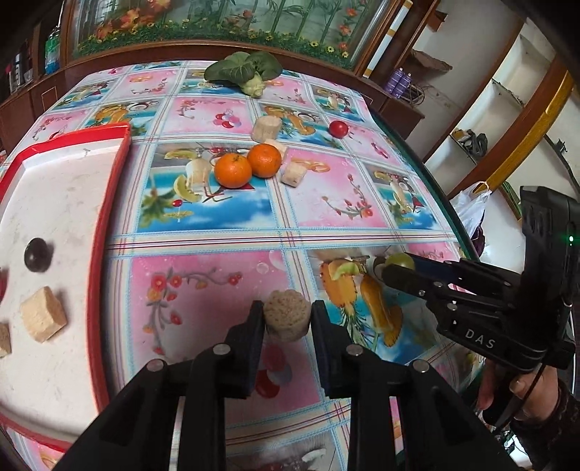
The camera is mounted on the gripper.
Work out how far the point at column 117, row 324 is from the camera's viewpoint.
11.1 cm
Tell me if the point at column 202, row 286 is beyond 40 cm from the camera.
No
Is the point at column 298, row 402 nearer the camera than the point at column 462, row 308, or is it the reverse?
The point at column 462, row 308
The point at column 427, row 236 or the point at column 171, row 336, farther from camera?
The point at column 427, row 236
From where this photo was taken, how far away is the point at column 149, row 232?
15.3 cm
